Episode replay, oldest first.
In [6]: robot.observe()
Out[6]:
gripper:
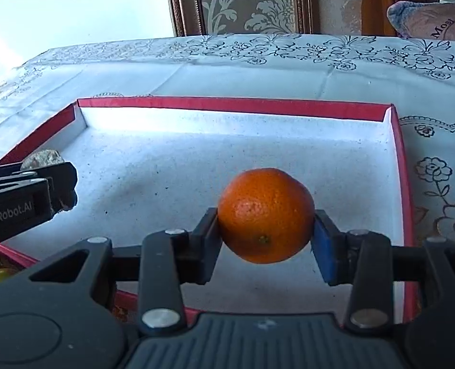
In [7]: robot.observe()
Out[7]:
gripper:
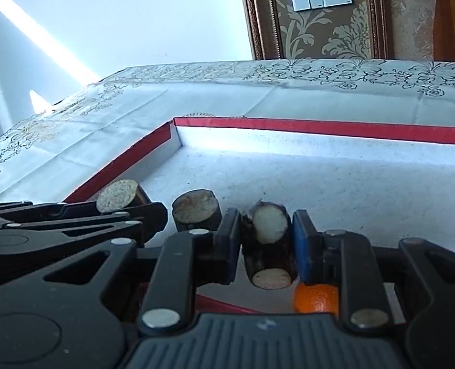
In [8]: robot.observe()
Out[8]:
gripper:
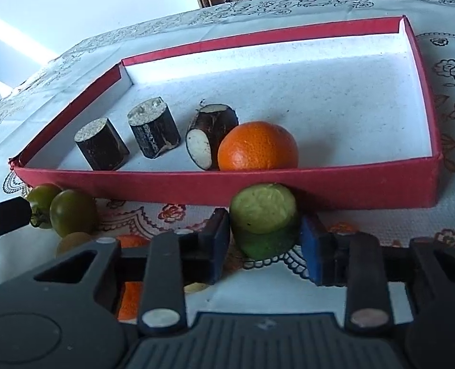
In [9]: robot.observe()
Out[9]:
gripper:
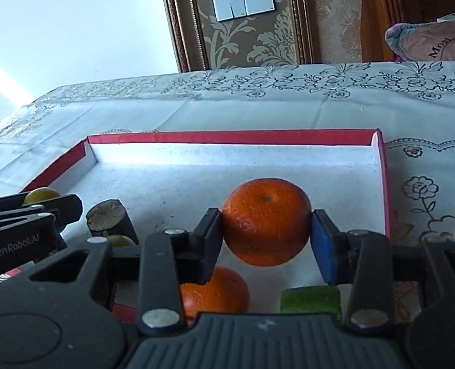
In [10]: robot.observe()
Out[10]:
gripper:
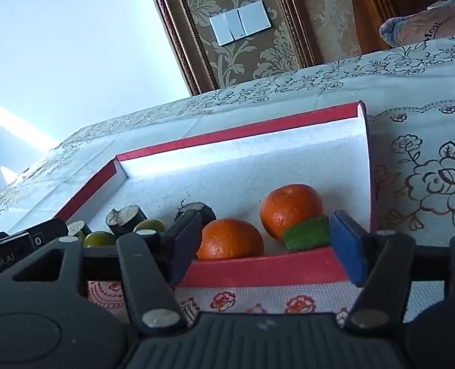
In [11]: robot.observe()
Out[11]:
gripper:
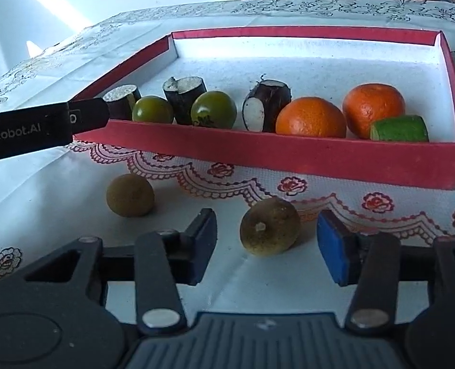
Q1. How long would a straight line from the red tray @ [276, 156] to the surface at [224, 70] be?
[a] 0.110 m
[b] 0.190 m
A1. b

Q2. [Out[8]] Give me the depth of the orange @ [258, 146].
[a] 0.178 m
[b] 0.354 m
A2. a

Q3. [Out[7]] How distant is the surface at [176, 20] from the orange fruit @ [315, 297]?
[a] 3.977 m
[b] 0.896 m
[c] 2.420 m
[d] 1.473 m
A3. b

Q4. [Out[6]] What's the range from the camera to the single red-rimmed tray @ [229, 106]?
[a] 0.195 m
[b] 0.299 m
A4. b

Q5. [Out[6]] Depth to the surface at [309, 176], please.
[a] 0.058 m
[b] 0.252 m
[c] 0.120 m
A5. b

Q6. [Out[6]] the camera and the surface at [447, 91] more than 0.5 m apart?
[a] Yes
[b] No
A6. b

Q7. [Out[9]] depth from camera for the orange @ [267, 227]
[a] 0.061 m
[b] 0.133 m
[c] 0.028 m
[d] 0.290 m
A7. b

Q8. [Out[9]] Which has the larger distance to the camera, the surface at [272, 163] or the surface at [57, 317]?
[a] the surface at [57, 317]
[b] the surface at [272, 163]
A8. b

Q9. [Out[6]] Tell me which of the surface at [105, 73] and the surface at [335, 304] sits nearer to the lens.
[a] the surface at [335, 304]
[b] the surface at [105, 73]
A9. a

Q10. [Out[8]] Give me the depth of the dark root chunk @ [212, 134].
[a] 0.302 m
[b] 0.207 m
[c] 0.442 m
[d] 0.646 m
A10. b

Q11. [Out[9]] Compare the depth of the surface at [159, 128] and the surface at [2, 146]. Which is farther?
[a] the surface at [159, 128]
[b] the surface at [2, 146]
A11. b

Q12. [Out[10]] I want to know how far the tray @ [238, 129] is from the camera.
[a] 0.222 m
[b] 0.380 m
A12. b

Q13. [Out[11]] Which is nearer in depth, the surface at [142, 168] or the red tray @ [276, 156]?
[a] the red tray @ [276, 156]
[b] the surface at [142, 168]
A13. a

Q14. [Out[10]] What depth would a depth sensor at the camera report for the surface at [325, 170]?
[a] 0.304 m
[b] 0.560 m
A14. a

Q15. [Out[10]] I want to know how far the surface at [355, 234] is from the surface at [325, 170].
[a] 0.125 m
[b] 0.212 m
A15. b

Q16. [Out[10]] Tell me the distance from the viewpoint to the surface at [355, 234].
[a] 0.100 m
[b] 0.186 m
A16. a

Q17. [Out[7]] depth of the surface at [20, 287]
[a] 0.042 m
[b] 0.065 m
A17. b

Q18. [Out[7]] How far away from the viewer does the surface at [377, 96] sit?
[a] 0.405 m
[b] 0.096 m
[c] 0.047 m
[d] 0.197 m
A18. a

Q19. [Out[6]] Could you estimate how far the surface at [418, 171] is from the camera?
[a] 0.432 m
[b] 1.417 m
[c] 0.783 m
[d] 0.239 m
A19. d

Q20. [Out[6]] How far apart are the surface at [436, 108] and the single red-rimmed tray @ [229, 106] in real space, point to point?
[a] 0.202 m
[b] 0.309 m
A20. a

